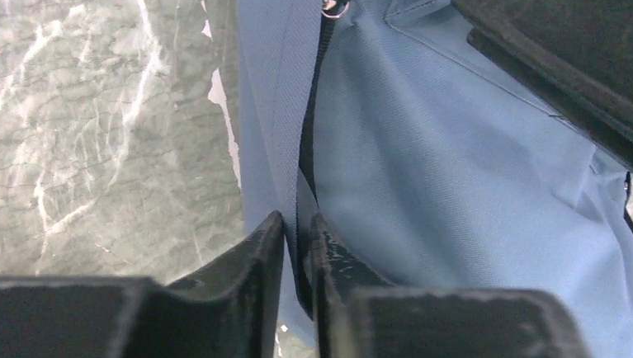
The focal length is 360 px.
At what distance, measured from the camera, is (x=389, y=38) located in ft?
0.560

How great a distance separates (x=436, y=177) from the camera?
7.19 inches

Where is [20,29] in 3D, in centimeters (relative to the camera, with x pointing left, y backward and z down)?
(15.5, -18.2, -7.8)

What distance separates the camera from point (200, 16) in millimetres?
211

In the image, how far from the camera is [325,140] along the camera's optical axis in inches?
7.45

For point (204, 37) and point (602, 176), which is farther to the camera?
point (602, 176)

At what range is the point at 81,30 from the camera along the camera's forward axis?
0.628 feet

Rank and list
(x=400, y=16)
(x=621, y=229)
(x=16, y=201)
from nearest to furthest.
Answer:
(x=400, y=16)
(x=16, y=201)
(x=621, y=229)

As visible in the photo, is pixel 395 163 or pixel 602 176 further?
pixel 602 176

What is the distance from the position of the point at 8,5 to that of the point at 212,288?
0.208 metres

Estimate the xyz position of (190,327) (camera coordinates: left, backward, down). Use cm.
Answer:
(1.6, -4.5, 1.9)

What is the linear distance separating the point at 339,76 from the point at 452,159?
0.235 feet

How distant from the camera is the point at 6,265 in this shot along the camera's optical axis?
18.9cm

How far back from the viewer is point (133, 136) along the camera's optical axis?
20.5 centimetres

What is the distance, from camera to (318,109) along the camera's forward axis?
0.185 meters

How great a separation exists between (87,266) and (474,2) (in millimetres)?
226

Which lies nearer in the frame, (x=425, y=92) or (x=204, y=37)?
(x=425, y=92)

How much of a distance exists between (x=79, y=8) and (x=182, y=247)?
0.146m

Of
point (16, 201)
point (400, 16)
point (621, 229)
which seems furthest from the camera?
point (621, 229)

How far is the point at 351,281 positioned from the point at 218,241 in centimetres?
16.4

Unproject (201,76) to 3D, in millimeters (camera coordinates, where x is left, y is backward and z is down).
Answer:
(70, -214, -62)

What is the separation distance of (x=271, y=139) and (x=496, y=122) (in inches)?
4.97

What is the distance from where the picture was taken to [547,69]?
0.083 metres
